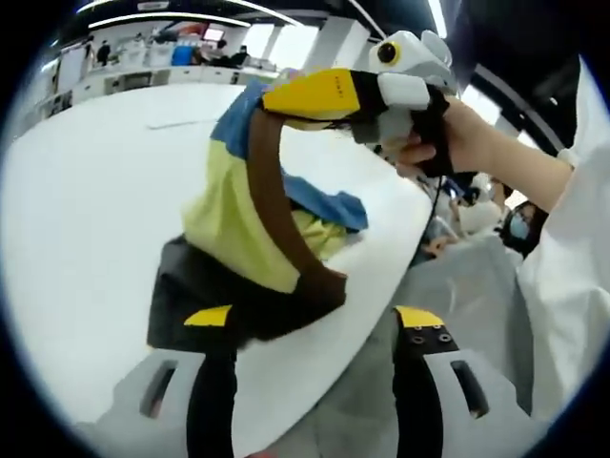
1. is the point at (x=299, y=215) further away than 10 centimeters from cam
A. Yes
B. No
A.
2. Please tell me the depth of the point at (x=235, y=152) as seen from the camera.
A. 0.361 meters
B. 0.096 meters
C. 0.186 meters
B.
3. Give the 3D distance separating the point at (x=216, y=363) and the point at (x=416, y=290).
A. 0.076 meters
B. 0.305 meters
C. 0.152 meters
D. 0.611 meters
B.
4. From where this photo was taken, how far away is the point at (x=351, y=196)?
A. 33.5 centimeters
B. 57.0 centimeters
A.
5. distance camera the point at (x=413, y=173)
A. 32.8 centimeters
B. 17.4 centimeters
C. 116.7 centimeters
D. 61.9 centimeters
B.
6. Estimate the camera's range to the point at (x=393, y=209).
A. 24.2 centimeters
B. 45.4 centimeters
B.
